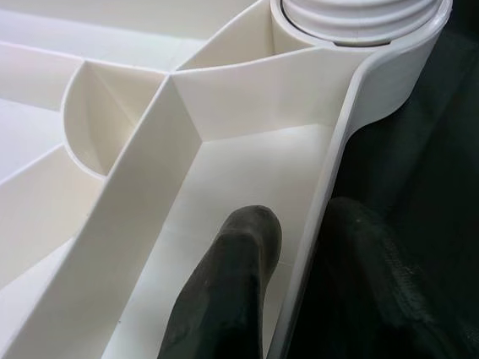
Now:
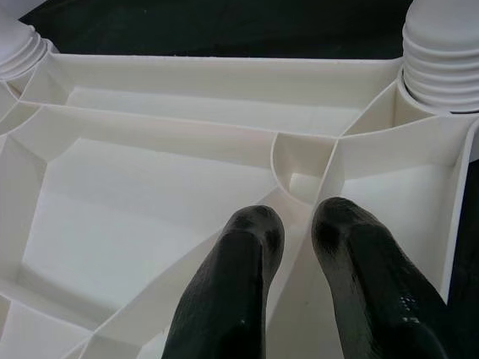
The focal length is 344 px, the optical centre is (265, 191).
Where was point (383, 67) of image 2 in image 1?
out of view
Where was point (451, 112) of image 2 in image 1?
[335, 44]
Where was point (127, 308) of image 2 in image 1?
out of view
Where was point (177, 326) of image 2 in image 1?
on the gripper
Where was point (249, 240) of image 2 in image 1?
on the gripper
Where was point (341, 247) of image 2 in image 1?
on the gripper
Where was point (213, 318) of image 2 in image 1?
on the gripper
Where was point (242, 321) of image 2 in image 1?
on the gripper
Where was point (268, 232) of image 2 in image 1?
on the gripper
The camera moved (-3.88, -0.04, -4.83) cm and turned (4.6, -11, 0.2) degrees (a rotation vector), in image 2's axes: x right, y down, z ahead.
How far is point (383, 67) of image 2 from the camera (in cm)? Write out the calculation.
Match in image 1: out of view, so can't triangulate
Depth ≈ 16.6 cm
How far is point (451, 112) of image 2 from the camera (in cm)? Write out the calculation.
Match in image 1: (335, 44)
Lens distortion: small
Without the rotation = (335, 44) rotated by (-4.6, 11, -0.2) degrees = (404, 68)
Disparity in x = 404 - 451 = -47 px
Pixels from centre = 404 - 265 = 139 px
Depth = (focal length × move right - pixels from centre × move ahead) / disparity = (344 × (-3.88) - 139 × (-4.83)) / (-47) = (-1334.72 - (-671.37)) / (-47) = -663.35 / (-47) = 14.1 cm
